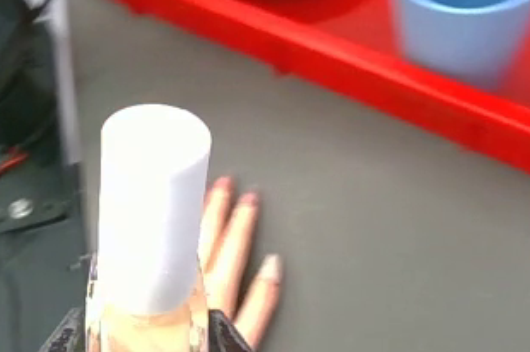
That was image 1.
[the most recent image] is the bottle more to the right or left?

left

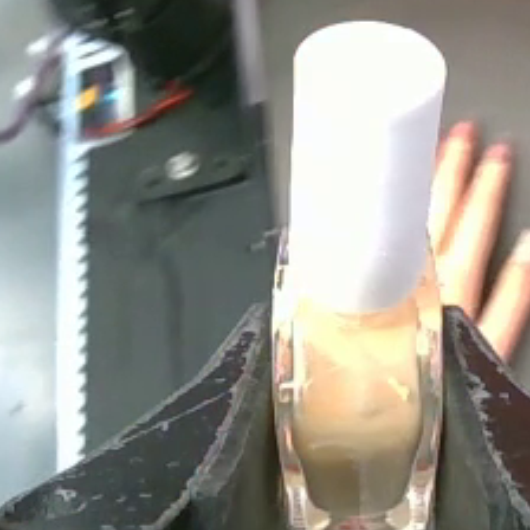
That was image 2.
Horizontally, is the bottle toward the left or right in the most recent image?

right

